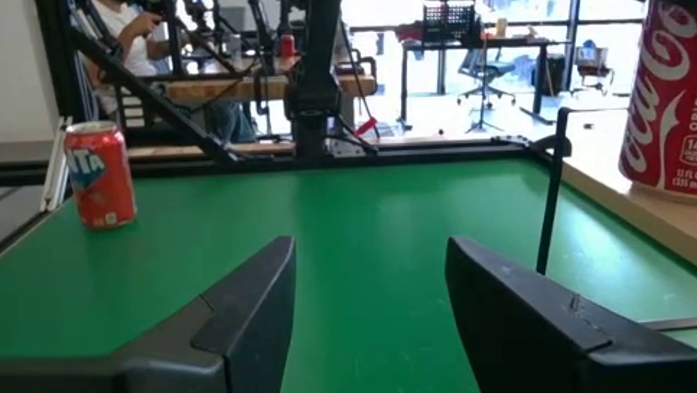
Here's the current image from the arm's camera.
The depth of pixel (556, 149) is 0.311 metres.
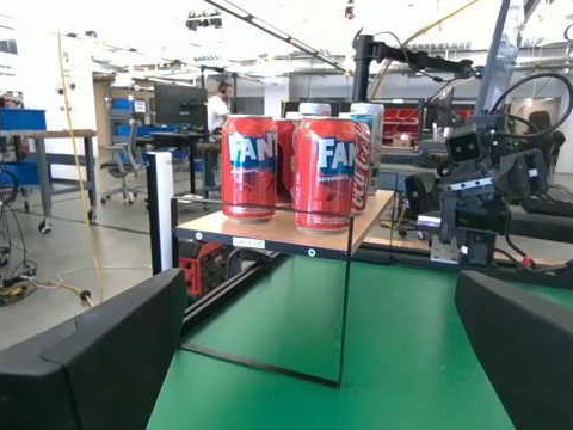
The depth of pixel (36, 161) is 3.290 metres.
